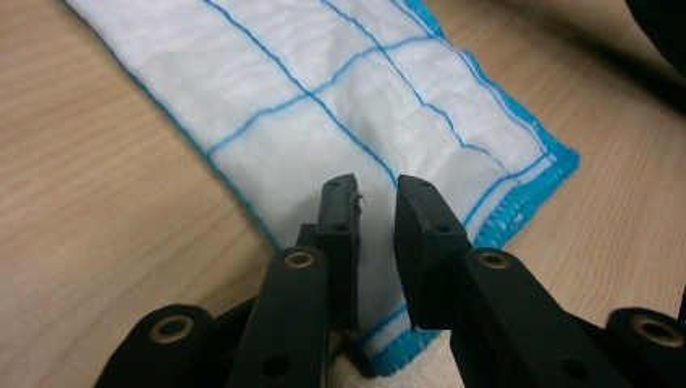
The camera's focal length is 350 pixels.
**Question:** Would you say point <626, 304> lies more than 20cm from where the camera is? Answer yes or no.
**Answer:** no

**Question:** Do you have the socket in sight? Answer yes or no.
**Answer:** no

